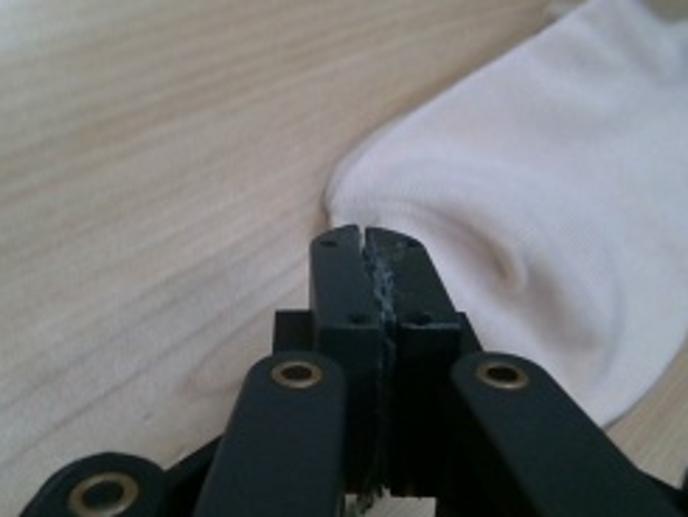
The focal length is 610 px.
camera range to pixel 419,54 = 17.7 cm
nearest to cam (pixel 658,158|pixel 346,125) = pixel 346,125
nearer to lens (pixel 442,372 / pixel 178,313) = pixel 442,372
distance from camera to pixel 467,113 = 16.7 cm
